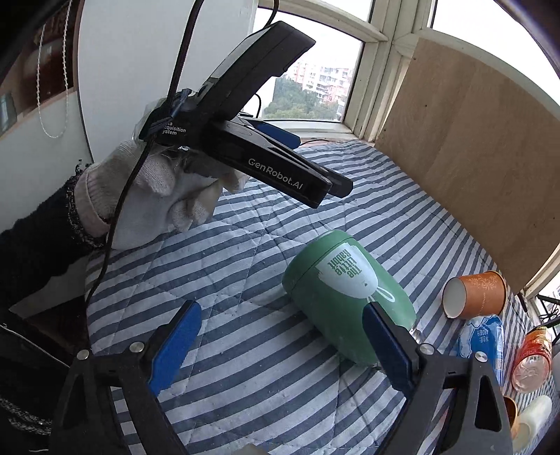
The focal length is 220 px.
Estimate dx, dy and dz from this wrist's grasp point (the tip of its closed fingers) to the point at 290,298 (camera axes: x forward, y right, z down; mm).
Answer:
(72, 8, 17)

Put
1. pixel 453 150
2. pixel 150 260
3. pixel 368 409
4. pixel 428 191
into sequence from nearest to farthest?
pixel 368 409 → pixel 150 260 → pixel 453 150 → pixel 428 191

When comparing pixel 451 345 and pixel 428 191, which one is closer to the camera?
pixel 451 345

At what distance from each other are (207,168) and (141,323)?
0.15m

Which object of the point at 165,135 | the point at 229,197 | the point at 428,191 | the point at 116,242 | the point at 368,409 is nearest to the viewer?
the point at 165,135

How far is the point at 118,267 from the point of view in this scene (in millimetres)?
190

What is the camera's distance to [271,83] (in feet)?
1.36

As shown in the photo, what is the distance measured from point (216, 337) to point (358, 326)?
0.12m

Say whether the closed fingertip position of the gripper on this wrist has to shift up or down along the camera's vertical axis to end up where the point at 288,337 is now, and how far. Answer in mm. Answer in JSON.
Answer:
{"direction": "down", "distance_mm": 46}

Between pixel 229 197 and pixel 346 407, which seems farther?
pixel 229 197

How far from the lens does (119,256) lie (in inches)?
7.80

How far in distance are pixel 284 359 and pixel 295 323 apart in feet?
0.12

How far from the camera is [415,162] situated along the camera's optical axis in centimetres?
43.4

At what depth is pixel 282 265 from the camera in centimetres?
22.3

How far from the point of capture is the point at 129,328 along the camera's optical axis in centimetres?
15.2

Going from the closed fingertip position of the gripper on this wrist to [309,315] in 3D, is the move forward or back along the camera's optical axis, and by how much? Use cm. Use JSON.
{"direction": "forward", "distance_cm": 3.6}

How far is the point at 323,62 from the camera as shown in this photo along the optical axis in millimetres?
418

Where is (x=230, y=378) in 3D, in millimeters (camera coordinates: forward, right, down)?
(143, -40, 108)

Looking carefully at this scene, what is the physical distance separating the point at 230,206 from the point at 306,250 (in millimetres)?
147

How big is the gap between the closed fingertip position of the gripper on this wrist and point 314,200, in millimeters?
66

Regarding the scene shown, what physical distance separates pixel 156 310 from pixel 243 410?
11.6 centimetres

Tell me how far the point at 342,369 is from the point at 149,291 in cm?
19.4

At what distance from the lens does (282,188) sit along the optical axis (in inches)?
5.04

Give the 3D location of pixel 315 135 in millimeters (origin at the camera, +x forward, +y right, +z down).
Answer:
(534, 94, -291)

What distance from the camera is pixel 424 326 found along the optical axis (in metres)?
0.20

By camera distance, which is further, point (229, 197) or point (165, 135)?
point (229, 197)

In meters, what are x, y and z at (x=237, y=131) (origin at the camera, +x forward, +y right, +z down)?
(0.116, -0.026, -0.067)
